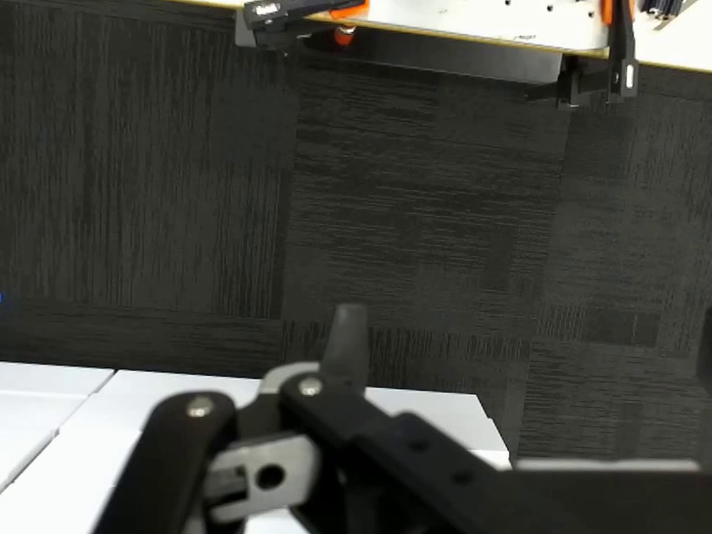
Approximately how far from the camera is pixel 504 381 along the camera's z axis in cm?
154.8

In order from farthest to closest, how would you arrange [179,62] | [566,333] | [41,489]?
1. [566,333]
2. [179,62]
3. [41,489]

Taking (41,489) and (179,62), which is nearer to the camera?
(41,489)

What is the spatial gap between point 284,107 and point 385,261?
41.7 cm

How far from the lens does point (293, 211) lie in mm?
1454

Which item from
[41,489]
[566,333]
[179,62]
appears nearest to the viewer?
[41,489]

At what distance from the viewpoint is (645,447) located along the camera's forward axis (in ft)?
5.212

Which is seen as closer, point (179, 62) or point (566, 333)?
point (179, 62)

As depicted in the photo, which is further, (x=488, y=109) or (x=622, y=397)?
(x=622, y=397)

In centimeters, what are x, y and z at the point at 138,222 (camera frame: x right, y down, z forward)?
(-48.4, -10.1, 145.4)

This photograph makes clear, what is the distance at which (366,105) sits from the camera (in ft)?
4.612

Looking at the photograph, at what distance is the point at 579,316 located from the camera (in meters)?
1.519

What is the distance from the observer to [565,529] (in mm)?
71

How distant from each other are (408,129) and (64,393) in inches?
35.08

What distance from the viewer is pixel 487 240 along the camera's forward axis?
1476 millimetres

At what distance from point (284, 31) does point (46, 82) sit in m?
1.053

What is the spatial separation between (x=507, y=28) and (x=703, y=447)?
59.00 inches

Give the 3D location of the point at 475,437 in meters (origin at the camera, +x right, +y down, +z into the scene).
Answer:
(0.233, 0.334, 1.192)

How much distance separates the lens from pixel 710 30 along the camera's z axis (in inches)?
20.94

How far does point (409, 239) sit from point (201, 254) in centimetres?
48.2

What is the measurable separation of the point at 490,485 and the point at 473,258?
1428mm

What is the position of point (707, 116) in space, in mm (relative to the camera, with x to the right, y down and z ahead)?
(845, -364, 1421)

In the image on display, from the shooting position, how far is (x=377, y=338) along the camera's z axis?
1.520 metres
